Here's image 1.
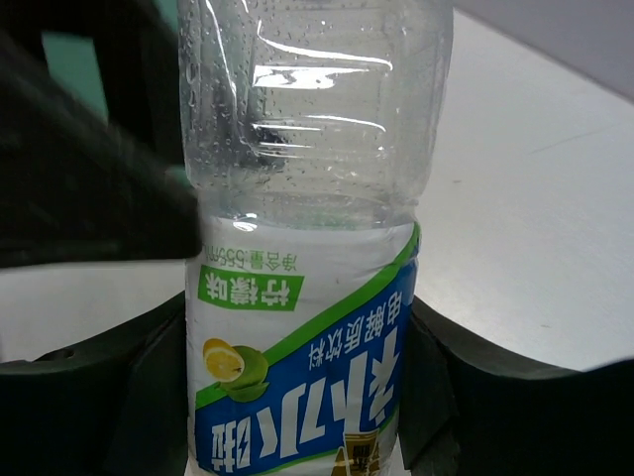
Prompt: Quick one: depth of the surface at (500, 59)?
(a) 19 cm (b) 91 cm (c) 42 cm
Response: (c) 42 cm

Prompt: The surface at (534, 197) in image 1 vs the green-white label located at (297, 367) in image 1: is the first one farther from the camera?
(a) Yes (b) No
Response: (a) Yes

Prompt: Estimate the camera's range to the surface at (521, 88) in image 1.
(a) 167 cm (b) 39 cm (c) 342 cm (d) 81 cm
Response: (b) 39 cm

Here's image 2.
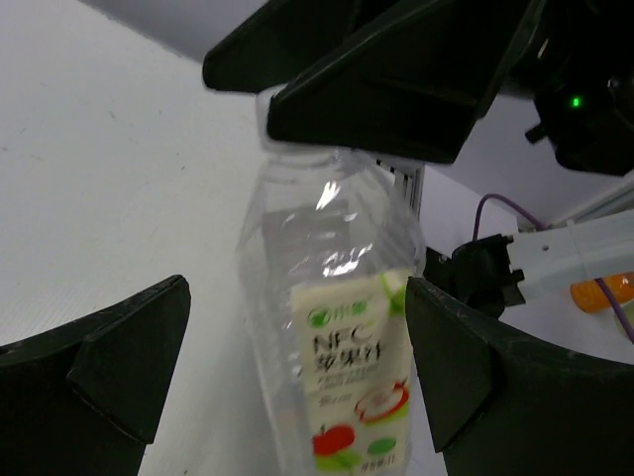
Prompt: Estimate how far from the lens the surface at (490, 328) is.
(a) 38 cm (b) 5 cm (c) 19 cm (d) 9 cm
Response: (d) 9 cm

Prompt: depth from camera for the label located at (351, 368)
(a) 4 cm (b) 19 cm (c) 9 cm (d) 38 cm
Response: (b) 19 cm

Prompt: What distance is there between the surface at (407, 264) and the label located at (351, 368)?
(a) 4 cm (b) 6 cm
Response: (b) 6 cm

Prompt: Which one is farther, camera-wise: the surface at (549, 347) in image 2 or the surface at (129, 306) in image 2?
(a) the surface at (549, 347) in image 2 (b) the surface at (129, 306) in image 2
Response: (b) the surface at (129, 306) in image 2

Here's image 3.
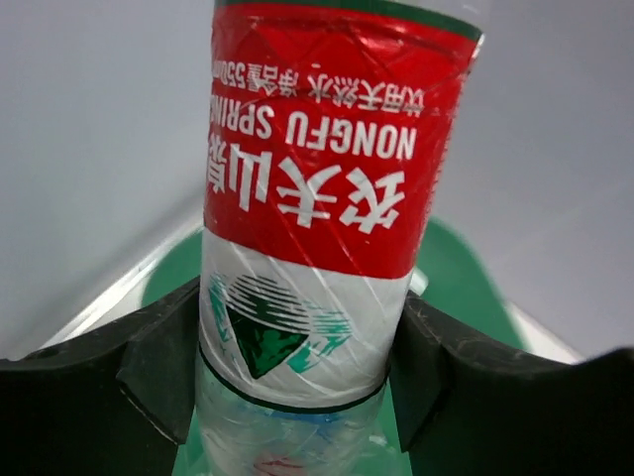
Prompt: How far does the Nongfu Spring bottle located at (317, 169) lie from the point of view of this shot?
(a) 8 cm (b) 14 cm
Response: (a) 8 cm

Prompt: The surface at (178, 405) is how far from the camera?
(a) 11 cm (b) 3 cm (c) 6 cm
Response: (a) 11 cm

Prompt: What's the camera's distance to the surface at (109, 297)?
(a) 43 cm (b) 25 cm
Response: (a) 43 cm

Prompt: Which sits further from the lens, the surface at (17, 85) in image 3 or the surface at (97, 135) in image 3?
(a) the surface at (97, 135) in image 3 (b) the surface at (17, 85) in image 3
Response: (a) the surface at (97, 135) in image 3

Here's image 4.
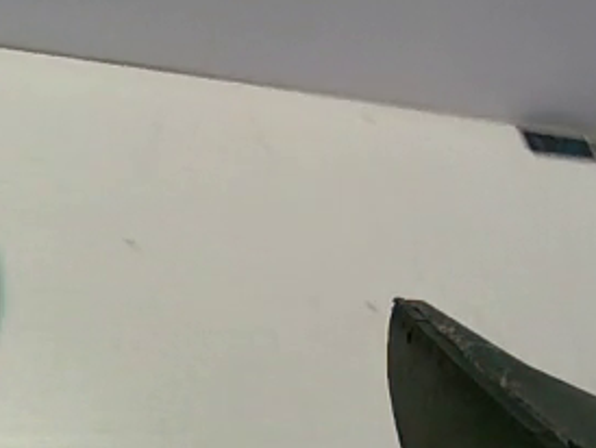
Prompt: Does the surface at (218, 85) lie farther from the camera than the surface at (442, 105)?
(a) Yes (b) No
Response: (b) No

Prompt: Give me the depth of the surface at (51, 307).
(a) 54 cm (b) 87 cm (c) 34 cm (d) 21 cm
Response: (a) 54 cm

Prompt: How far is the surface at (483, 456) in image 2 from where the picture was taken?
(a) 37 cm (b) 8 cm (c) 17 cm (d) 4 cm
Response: (b) 8 cm

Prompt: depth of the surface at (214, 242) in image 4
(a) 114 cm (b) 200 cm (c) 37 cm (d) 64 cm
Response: (d) 64 cm

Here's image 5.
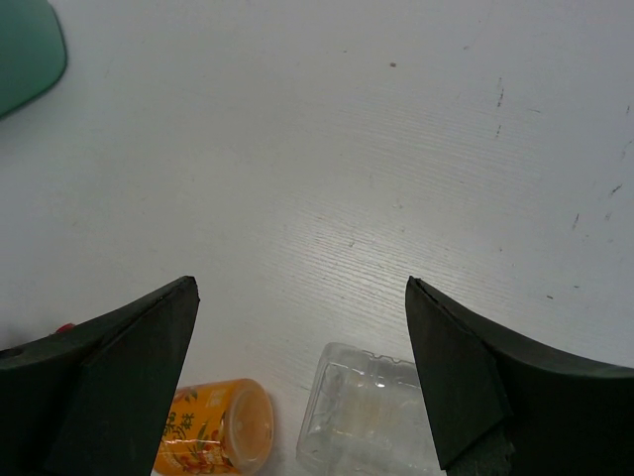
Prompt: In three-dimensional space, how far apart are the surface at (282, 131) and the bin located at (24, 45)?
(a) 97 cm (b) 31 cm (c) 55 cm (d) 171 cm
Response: (b) 31 cm

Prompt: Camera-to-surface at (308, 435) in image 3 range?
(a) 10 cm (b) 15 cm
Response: (a) 10 cm

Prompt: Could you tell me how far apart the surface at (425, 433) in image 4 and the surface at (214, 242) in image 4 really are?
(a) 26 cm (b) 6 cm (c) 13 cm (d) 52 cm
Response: (d) 52 cm

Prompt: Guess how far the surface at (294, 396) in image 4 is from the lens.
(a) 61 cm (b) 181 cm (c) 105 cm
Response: (a) 61 cm

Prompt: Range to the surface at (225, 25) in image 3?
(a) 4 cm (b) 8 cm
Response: (b) 8 cm

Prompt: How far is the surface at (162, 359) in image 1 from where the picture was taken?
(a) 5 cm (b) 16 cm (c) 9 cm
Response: (c) 9 cm

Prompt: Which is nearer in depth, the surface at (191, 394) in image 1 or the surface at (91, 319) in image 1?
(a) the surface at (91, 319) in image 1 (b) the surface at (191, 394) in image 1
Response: (b) the surface at (191, 394) in image 1

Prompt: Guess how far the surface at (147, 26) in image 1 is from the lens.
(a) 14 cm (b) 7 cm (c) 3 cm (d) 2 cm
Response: (a) 14 cm

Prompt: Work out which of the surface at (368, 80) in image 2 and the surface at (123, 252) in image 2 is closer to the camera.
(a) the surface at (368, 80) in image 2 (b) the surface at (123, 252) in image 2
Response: (a) the surface at (368, 80) in image 2

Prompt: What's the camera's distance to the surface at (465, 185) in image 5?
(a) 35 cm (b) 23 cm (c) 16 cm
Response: (a) 35 cm

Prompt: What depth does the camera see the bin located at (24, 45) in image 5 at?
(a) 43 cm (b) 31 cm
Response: (a) 43 cm

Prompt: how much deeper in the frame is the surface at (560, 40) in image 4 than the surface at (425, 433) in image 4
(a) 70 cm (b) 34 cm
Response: (a) 70 cm

